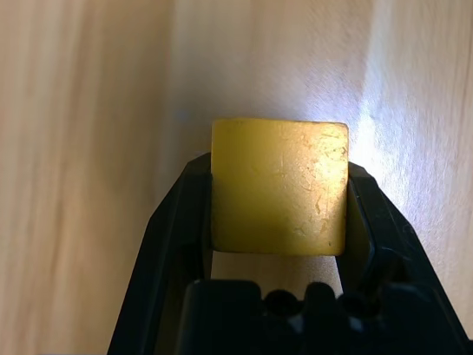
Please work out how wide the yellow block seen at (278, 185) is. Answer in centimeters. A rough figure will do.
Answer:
4
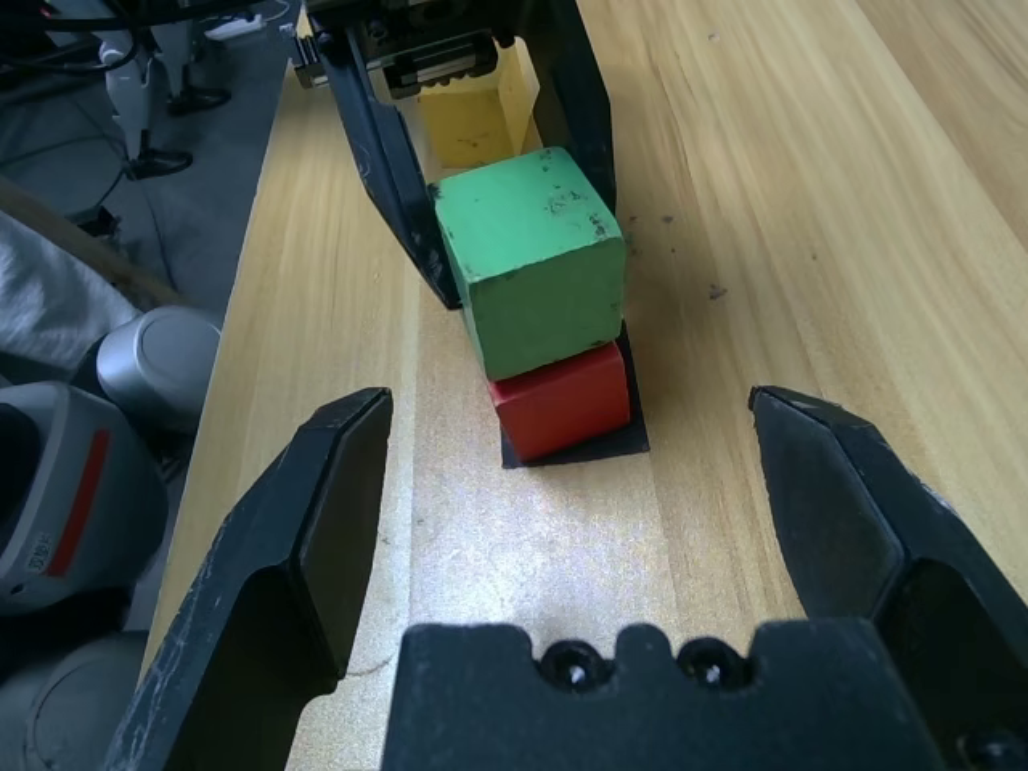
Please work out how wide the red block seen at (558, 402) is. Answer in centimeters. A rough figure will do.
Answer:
4
